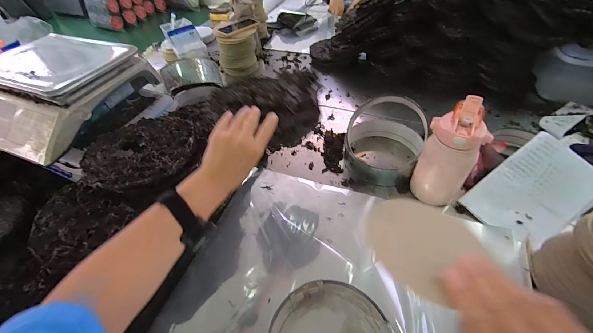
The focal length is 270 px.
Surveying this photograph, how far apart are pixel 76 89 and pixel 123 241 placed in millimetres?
453

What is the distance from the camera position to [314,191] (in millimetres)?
651

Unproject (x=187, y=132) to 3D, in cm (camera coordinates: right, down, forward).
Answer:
(-21.6, -6.8, 52.7)

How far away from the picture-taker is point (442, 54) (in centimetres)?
88.6

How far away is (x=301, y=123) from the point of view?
17.50 inches

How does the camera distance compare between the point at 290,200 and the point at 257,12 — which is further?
the point at 257,12

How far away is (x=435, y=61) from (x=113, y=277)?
3.392 feet

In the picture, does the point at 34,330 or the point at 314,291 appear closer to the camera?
the point at 34,330

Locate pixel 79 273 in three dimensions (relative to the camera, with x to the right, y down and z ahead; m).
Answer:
(-0.209, 0.103, 0.256)

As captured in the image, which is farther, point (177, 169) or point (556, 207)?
point (556, 207)

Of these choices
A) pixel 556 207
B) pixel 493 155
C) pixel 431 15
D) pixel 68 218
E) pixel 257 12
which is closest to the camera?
pixel 68 218

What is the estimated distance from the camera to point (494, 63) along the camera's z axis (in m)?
0.839

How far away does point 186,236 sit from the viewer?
12.80 inches

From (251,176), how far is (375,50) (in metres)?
0.671

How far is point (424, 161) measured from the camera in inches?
22.73

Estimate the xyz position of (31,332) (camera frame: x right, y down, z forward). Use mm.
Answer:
(-199, 124, 199)

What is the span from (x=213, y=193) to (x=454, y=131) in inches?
16.86

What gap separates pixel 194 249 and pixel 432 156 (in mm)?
480

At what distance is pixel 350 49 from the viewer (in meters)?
0.988

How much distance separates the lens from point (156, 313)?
19.39 inches

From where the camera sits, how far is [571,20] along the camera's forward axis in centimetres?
71.0

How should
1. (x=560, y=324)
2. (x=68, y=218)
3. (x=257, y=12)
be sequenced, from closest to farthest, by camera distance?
1. (x=560, y=324)
2. (x=68, y=218)
3. (x=257, y=12)

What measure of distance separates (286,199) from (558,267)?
20.16 inches
